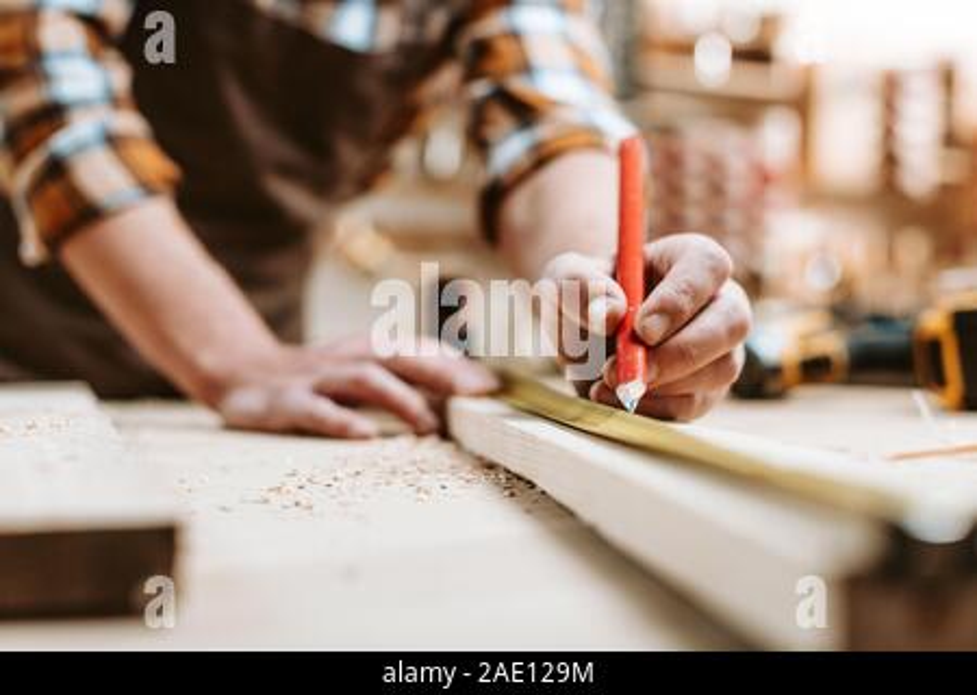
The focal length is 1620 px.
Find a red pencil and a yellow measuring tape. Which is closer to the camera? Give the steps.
Red pencil: pixel (630, 272), depth ≈ 98.0 cm
Yellow measuring tape: pixel (700, 448), depth ≈ 80.6 cm
Comparison: 80.6 < 98.0
Answer: yellow measuring tape
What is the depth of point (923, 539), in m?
0.682
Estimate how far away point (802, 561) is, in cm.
68.2
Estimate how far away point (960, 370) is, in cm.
133.5
